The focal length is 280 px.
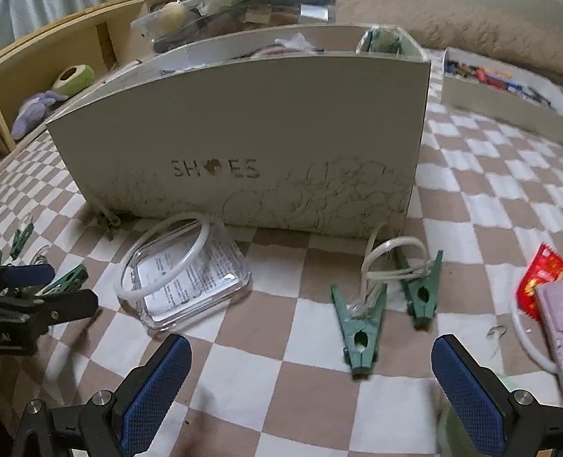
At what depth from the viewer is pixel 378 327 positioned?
133 mm

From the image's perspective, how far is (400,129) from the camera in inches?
4.77

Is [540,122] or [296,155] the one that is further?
[540,122]

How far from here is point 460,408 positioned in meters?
0.067

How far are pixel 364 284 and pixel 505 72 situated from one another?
683 mm

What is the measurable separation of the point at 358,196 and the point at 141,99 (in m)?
0.144

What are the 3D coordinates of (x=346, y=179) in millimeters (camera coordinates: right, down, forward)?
(35, -27, 151)

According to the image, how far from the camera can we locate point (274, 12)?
368mm

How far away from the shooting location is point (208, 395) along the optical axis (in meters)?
0.118

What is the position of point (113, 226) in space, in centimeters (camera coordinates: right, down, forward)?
(-15.7, -0.5, 23.2)

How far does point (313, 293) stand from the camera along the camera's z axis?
155mm

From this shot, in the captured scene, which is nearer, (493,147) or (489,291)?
(489,291)

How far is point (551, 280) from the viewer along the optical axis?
0.388 feet

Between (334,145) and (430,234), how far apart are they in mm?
92

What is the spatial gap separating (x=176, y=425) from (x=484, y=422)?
129 mm

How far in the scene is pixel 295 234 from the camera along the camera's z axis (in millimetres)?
191

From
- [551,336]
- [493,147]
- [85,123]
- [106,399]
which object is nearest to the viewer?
[106,399]

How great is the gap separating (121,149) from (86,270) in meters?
0.100

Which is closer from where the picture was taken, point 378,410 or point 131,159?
point 378,410

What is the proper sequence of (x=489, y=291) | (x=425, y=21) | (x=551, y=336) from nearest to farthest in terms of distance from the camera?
(x=551, y=336), (x=489, y=291), (x=425, y=21)

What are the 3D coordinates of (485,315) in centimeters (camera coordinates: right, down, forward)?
(11.2, 4.7, 12.3)

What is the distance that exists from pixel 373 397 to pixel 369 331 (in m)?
0.032

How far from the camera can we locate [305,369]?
0.123 m
